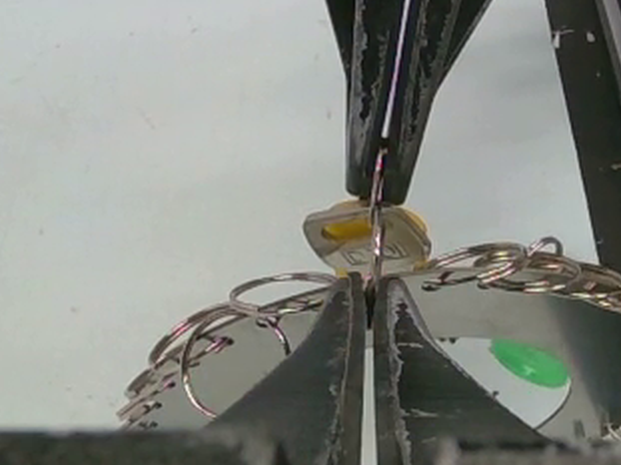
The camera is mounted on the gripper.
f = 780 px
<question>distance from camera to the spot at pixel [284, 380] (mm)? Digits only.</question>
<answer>98</answer>
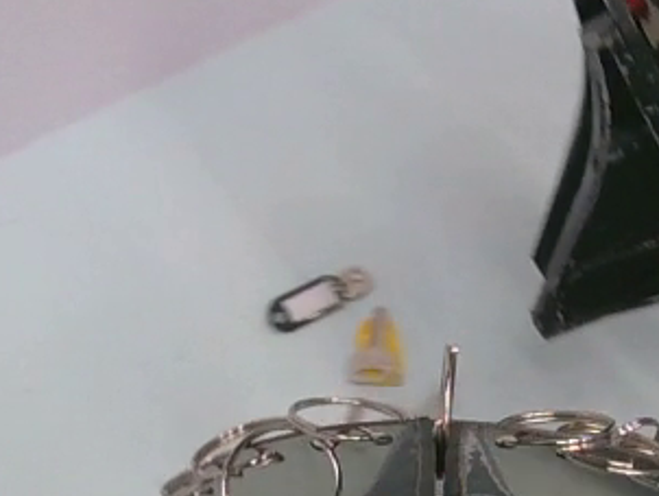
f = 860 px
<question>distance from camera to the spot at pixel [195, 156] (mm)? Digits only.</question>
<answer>652</answer>
